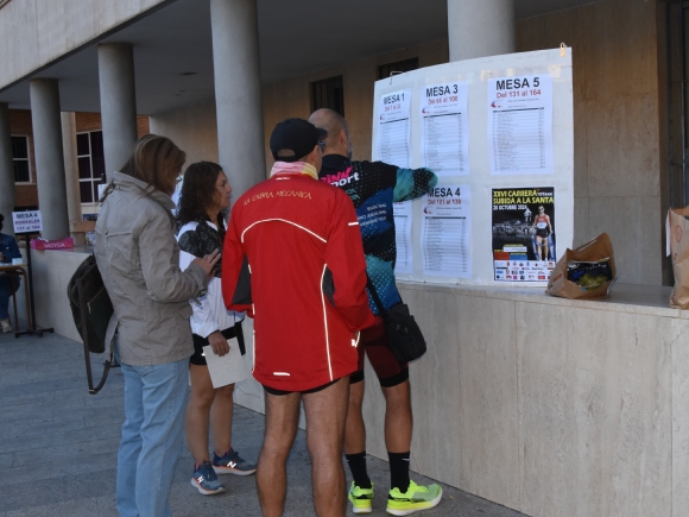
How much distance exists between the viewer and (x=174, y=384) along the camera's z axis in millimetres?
3860

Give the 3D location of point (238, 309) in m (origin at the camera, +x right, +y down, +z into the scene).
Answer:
(-0.48, 0.23, 3.72)

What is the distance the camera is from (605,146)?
28.2 ft

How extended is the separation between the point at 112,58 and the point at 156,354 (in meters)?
7.86

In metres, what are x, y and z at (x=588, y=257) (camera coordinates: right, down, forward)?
(1.16, -0.01, 3.80)

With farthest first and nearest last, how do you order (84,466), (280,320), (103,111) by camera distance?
(103,111) → (84,466) → (280,320)

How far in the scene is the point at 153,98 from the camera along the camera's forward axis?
16.1 meters

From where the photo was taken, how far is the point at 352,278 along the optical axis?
10.6ft

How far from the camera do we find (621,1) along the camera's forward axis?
326 inches

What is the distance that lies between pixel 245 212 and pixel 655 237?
5.94 metres

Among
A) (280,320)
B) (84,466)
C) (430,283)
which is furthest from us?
(84,466)

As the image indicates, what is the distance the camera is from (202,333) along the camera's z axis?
4.69 m

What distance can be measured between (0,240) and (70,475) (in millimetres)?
7732

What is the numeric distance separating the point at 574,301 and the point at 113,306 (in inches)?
85.6

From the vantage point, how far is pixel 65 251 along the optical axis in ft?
38.8

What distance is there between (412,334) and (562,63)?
1.57m

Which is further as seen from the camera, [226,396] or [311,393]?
[226,396]

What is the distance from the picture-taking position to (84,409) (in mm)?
7248

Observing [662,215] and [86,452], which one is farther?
[662,215]

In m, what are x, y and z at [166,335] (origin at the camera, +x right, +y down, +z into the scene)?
(-0.82, 0.36, 3.81)

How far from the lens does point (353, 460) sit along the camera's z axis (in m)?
4.35

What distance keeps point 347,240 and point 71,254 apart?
8581 mm
